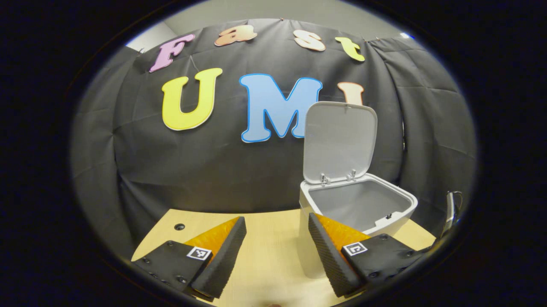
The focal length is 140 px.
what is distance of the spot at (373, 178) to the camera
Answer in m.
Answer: 0.285 m
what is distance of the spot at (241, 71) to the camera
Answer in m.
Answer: 0.480 m
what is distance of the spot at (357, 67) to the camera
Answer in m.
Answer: 0.498 m
